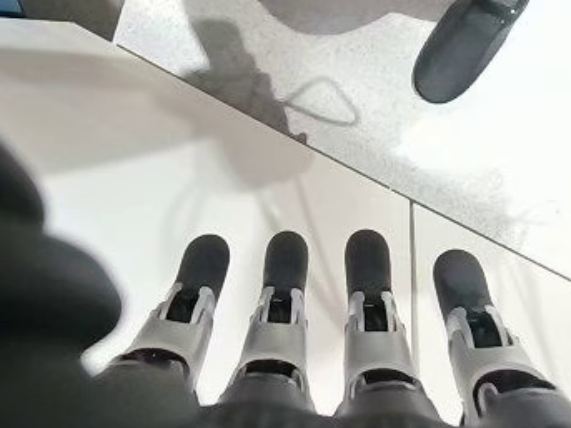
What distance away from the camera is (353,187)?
449 mm

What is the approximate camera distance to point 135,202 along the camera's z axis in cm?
28.4

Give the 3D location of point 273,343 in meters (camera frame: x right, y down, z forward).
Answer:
(-0.003, 0.029, 0.107)

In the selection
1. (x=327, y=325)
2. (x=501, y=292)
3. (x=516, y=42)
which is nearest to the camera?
(x=327, y=325)

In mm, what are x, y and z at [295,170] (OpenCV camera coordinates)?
(9, -37, 434)

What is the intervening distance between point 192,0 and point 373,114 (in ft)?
0.77

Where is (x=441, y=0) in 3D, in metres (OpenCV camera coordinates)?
(0.156, -0.212, 0.515)

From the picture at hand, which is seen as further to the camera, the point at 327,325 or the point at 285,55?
the point at 285,55

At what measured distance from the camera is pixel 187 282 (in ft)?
0.39

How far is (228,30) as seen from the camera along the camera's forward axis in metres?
0.56

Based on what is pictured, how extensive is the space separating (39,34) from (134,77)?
92 mm

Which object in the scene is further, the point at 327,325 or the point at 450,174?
the point at 450,174

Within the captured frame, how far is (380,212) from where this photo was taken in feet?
1.40

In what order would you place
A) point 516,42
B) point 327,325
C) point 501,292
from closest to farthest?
1. point 327,325
2. point 501,292
3. point 516,42

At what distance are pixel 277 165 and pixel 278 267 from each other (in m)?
0.29

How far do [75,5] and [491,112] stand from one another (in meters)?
0.48

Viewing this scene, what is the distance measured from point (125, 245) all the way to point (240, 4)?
394mm

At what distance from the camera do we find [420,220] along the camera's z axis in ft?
1.45

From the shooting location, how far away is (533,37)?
50.8 centimetres

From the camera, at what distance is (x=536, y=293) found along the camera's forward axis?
414 mm

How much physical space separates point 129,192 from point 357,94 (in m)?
0.34

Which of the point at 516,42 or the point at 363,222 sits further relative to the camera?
the point at 516,42

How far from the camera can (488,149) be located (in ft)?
1.78
